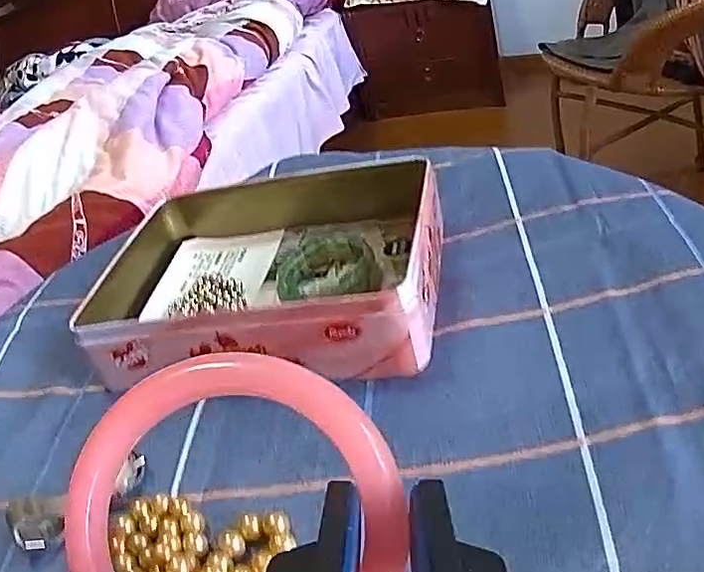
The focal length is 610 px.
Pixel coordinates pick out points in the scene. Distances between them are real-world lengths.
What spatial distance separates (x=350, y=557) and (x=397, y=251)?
0.293 metres

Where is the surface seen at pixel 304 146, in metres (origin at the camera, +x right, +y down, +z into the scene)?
(-0.124, -0.364, 1.569)

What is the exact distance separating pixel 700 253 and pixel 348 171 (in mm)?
222

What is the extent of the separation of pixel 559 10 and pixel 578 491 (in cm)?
242.1

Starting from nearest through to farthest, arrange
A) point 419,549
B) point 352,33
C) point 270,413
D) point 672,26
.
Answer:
point 419,549, point 270,413, point 672,26, point 352,33

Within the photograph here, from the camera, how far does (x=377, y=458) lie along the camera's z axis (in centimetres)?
12.1

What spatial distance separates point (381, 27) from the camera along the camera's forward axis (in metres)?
2.029

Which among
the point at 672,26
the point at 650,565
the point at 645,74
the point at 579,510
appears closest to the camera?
the point at 650,565

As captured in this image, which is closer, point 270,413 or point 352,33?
point 270,413

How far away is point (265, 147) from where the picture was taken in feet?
4.419

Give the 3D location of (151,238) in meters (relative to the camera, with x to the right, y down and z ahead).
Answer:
(-0.140, -0.035, 0.412)

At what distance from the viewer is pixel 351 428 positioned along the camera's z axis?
0.125m

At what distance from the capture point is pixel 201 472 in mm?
270

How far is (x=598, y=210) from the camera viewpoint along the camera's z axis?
352 mm

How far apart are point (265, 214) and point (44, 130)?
2.568 ft

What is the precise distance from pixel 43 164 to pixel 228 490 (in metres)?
0.865

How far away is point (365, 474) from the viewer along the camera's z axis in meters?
0.120

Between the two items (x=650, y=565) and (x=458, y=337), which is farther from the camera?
(x=458, y=337)

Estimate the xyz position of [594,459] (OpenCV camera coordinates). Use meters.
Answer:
(0.095, 0.066, 0.219)

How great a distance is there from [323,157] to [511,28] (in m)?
2.097

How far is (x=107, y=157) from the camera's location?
35.52 inches

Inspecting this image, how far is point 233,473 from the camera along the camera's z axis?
265 millimetres

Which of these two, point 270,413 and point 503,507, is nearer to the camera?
point 503,507
